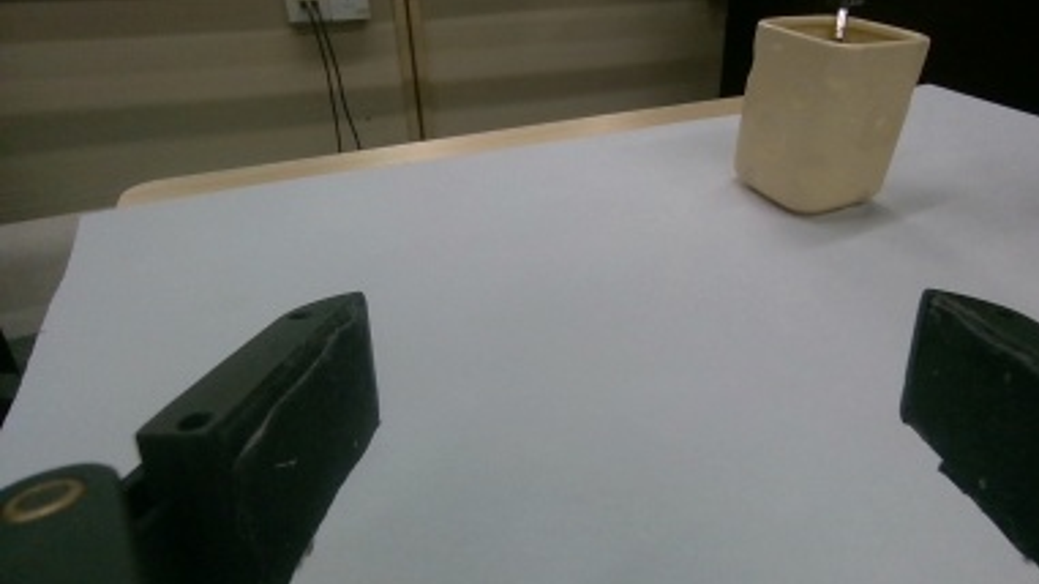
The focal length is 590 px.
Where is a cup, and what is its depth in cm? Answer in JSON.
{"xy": [827, 115], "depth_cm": 34.6}
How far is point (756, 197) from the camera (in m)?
0.411
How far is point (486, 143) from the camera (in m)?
0.533
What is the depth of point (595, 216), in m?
0.379
